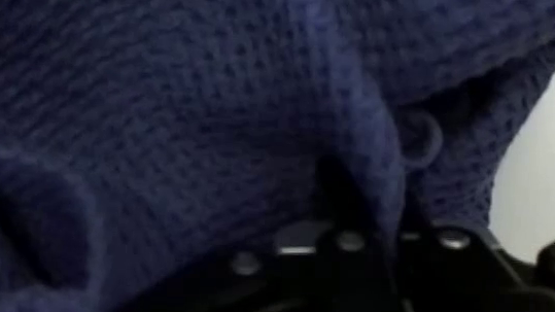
Between the spot at pixel <221, 78> and the cloth @ <133, 5>, the distance is 0.8 inches.
The Euclidean distance from the spot at pixel <186, 134> to the spot at pixel <321, 88> measures 1.1 inches.
From the viewpoint of this photo, the cloth @ <133, 5> is 5.3 inches away.
Straight-line distance, the spot at pixel <173, 142> to the spot at pixel <530, 192>: 4.6 inches.
A string stretched from the spot at pixel <178, 91> to the spot at pixel <66, 112> would measure 0.8 inches.
